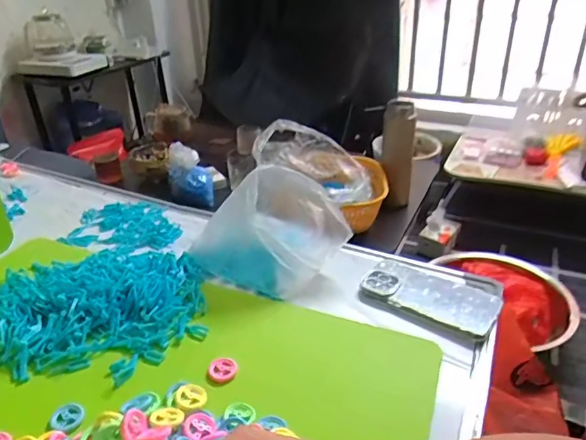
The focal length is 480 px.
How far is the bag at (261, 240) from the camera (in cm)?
64.9
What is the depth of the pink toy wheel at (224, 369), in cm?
50.8
